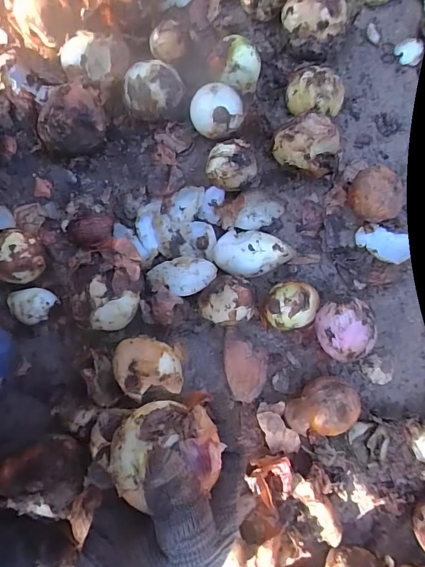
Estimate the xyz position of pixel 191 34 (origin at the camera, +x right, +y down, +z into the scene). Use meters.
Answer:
(-0.026, -0.312, 0.491)

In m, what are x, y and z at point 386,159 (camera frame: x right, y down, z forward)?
(0.208, -0.149, 0.469)

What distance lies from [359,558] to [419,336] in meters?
0.225

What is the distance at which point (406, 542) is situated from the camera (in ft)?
1.278

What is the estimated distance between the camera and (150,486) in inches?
8.20

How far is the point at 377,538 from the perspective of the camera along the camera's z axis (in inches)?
15.33

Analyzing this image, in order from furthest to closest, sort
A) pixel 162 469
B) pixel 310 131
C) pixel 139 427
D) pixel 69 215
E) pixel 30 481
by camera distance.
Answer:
pixel 69 215, pixel 310 131, pixel 30 481, pixel 139 427, pixel 162 469

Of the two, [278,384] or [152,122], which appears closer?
[278,384]

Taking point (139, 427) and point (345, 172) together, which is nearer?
point (139, 427)

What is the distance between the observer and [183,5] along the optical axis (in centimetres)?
49.6

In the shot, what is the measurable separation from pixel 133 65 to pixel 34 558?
1.625 feet

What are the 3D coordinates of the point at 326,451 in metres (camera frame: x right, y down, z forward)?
(0.115, 0.170, 0.395)

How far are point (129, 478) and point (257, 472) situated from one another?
196mm

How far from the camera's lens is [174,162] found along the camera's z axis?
46.5 centimetres

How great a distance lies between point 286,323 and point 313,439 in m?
0.123

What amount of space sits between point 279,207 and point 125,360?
243 millimetres

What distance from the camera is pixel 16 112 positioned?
1.544 ft

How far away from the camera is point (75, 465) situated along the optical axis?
359 mm

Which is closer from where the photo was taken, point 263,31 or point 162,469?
point 162,469

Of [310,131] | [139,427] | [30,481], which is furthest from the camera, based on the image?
[310,131]

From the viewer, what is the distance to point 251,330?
0.432 metres

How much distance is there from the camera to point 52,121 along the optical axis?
1.379 ft

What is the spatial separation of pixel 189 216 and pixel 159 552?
320 mm
